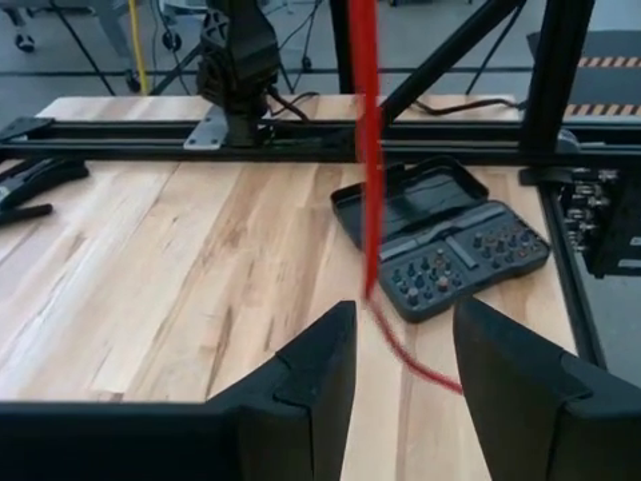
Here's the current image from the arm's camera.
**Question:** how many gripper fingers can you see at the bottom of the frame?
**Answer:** Two gripper fingers are visible.

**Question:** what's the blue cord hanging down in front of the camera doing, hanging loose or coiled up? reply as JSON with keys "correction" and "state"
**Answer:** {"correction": "the cord is red, not blue", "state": "hanging loose"}

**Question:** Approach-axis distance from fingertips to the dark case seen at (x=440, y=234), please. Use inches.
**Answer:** 12.1

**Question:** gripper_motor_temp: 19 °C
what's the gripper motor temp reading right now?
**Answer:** The gripper motor temp reads 19 °C.

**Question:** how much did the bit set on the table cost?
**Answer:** I can't tell its price from a photo.

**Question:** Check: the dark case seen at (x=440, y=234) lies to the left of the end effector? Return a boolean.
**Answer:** false

